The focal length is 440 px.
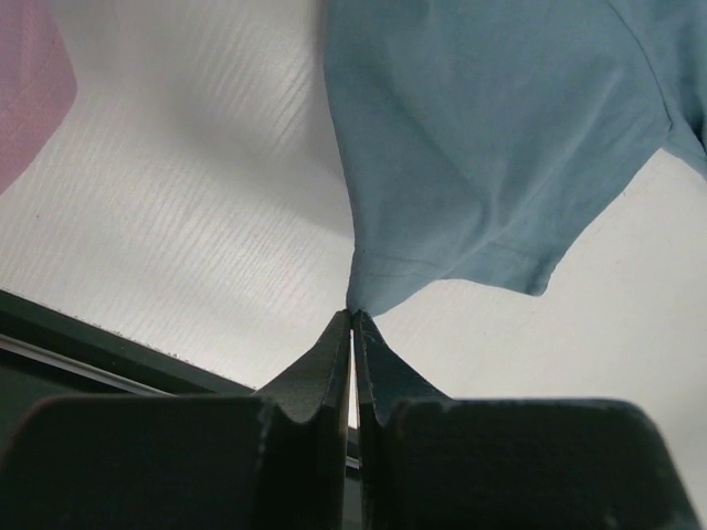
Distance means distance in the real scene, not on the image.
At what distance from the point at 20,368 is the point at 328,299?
161mm

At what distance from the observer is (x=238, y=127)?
19.1 centimetres

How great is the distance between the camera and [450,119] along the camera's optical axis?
8.01 inches

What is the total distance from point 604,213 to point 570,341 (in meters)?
0.09

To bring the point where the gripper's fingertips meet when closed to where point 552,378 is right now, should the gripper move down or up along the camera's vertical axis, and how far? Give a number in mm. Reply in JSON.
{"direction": "down", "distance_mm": 59}

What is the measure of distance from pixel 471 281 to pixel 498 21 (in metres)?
0.13

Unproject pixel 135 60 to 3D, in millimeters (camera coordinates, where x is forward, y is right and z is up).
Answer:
(172, -89, 85)

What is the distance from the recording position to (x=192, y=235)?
0.21 m

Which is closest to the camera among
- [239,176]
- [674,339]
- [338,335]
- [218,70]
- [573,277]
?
[338,335]

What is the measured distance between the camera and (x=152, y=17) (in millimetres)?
167

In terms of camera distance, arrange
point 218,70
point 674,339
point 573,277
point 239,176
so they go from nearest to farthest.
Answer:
point 218,70 < point 239,176 < point 573,277 < point 674,339

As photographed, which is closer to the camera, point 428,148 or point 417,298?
point 428,148

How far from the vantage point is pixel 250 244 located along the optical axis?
8.51 inches

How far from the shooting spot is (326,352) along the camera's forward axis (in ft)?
0.34

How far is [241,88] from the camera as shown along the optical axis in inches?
7.27

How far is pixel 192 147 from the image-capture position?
191 mm

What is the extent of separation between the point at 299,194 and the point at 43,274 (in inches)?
4.95

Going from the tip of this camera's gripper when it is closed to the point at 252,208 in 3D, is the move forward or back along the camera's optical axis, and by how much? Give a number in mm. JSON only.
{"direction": "forward", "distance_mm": 59}

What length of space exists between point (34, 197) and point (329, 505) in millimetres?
193

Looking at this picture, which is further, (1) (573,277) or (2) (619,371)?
(2) (619,371)

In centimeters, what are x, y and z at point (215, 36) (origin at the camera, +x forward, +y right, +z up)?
(17.5, -5.7, 9.6)

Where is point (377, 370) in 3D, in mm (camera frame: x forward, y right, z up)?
(93, 5, -21)

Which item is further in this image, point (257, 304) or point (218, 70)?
point (257, 304)

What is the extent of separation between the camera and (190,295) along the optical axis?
0.22 meters

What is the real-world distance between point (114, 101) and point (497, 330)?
0.792 feet

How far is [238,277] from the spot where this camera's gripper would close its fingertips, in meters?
0.10

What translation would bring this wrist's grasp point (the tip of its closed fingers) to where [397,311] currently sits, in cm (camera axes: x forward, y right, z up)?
(10.4, 2.6, -0.6)
